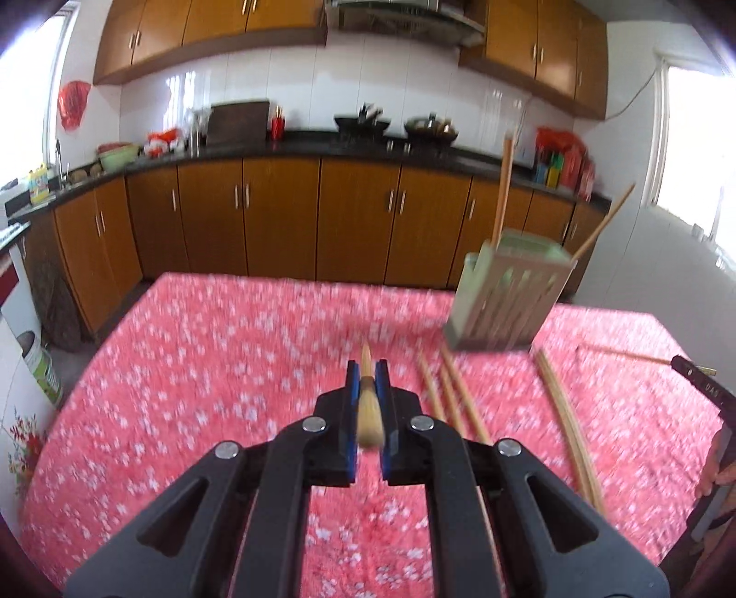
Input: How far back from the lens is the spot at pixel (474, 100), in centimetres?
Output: 149.2 cm
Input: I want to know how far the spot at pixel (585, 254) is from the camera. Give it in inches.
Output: 62.4 in
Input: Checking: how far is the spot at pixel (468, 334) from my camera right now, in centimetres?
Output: 32.6 cm
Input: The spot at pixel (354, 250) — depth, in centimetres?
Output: 146.1 cm
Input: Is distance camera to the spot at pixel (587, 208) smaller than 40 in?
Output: No
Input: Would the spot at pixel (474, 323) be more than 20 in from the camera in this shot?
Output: No
